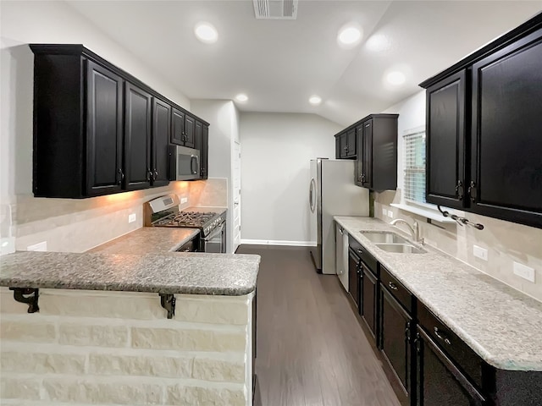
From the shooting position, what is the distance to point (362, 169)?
416 cm

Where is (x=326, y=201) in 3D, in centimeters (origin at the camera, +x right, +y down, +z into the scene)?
(87, -2, 461)

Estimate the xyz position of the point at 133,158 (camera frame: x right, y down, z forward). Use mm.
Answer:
(-1174, -379, 2498)

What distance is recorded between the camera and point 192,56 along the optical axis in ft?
10.7

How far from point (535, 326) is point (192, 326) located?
4.85ft

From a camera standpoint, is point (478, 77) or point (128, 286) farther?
point (478, 77)

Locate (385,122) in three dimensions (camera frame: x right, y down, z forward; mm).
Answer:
(1474, -1039, 3760)

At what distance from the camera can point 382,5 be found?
222cm

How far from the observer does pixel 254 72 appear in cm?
374

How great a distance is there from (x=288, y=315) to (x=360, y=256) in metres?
1.05

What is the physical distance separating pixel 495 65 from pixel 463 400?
61.2 inches

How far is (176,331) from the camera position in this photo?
1.05 metres

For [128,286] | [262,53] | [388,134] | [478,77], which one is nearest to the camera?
[128,286]

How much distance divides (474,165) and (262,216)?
5017mm

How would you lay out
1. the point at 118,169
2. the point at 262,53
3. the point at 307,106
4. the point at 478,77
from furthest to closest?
1. the point at 307,106
2. the point at 262,53
3. the point at 118,169
4. the point at 478,77

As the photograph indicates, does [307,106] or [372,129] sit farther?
[307,106]

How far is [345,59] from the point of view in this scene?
3.21 metres

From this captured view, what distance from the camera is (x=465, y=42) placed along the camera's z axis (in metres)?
2.03

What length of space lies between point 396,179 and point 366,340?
6.65 feet

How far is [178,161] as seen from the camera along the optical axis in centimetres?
344

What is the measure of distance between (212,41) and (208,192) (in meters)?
2.67

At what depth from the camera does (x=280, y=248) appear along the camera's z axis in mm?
6172

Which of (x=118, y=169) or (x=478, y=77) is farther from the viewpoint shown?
(x=118, y=169)
